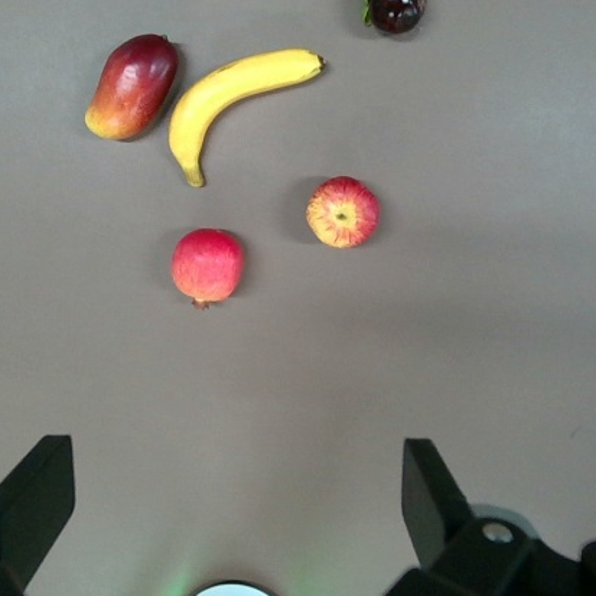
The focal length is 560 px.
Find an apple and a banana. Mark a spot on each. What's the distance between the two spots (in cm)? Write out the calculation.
Apple: at (344, 207), depth ≈ 56.5 cm
Banana: at (260, 72), depth ≈ 56.9 cm
Gap across the image ≈ 16.1 cm
Depth gap = 56.9 − 56.5 = 0.4 cm
Distance = √(gap across the image² + depth gap²) = √(16.1² + 0.4²) = 16.1 cm
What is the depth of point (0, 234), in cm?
65.0
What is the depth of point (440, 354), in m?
0.658
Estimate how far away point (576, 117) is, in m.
0.600
